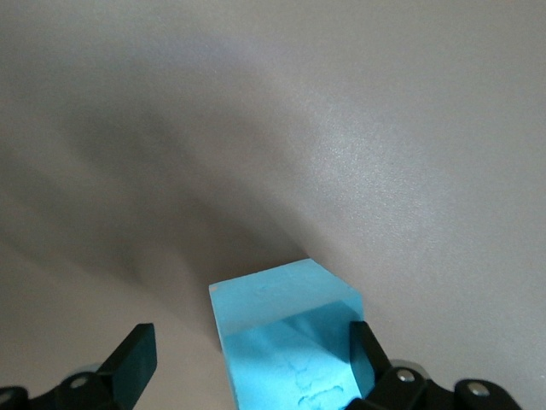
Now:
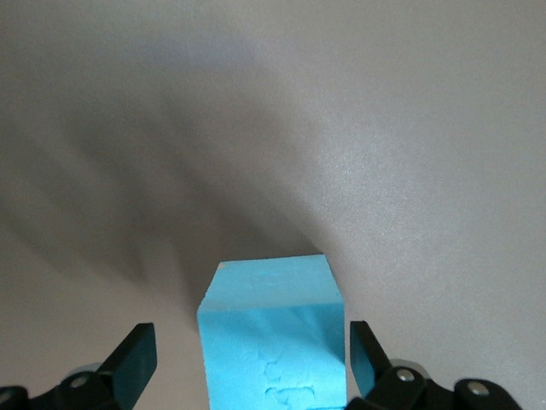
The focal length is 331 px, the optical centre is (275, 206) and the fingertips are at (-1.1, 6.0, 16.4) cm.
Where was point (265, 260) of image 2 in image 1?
[255, 273]
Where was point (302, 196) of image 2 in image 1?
[295, 199]
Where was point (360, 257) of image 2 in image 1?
[355, 257]
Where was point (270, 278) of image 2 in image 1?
[274, 288]
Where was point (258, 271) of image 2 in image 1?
[256, 285]
